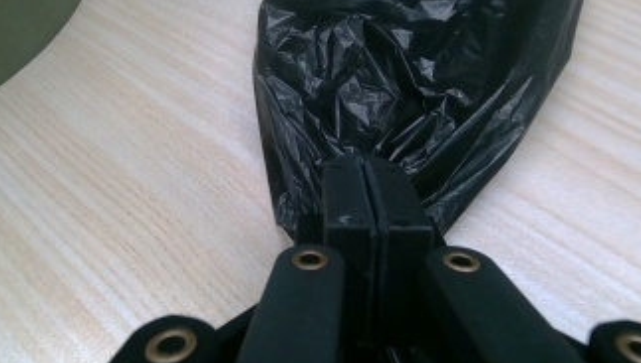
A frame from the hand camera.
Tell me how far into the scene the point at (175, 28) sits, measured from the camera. 0.149 meters
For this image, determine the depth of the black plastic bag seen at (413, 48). 0.116 meters
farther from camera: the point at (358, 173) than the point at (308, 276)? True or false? True
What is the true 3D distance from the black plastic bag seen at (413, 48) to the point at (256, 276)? 0.073 meters
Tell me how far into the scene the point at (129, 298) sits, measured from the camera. 0.107 meters
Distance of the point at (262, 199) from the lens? 0.111 meters
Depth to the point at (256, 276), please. 0.110 meters
